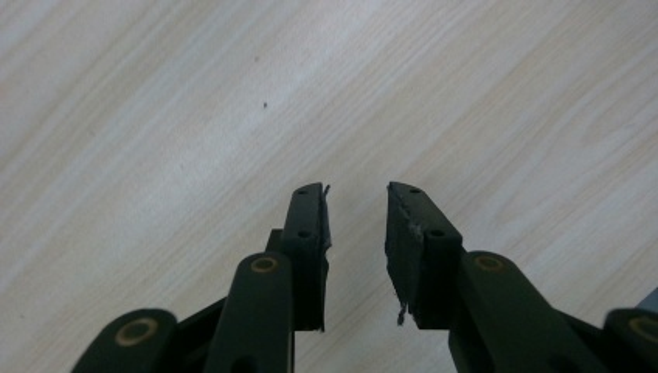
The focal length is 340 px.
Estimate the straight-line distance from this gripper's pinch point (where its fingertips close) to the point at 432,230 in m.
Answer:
0.040

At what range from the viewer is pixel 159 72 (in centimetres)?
13.9

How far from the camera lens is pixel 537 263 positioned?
0.141m

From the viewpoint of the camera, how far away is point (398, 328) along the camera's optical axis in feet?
0.464

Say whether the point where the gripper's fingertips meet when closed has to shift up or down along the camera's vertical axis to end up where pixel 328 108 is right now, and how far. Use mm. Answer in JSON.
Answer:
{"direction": "up", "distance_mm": 40}

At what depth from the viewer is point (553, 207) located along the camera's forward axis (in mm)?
141

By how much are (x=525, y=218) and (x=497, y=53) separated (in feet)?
0.228

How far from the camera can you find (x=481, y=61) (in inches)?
5.47

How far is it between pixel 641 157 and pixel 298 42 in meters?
0.151

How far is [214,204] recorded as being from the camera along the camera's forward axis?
140mm

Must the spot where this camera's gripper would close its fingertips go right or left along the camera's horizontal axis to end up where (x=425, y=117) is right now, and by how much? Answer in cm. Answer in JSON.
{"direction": "right", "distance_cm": 3.0}

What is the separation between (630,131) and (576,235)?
0.049 meters

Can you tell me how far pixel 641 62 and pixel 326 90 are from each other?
0.431 ft

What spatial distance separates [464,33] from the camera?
0.139 metres

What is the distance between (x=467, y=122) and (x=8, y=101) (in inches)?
7.52

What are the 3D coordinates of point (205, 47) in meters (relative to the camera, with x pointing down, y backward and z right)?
(-0.058, -0.139, -0.051)

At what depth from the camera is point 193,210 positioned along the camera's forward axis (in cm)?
14.0

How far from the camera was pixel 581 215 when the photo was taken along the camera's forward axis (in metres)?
0.141

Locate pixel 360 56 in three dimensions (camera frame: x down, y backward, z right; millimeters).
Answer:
(-54, -139, 13)

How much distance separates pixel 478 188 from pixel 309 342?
96 mm

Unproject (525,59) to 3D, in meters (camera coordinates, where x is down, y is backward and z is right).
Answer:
(-0.053, -0.139, 0.081)

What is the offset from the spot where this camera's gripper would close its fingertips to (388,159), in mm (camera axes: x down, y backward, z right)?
(-19, -26, 15)
